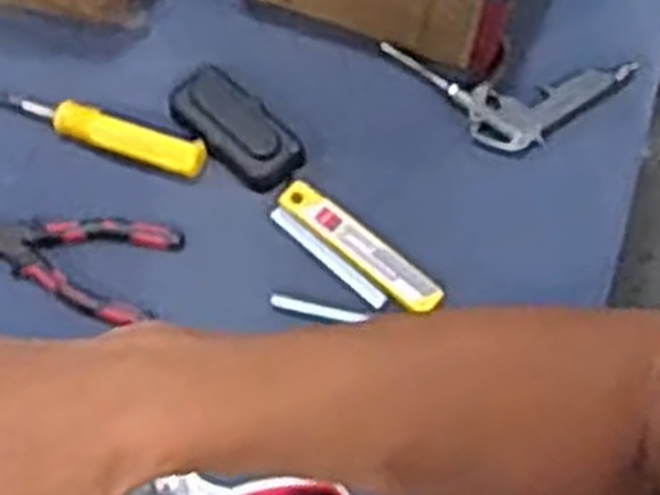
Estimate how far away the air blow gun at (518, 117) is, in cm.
86.1
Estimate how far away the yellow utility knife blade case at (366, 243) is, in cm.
80.5
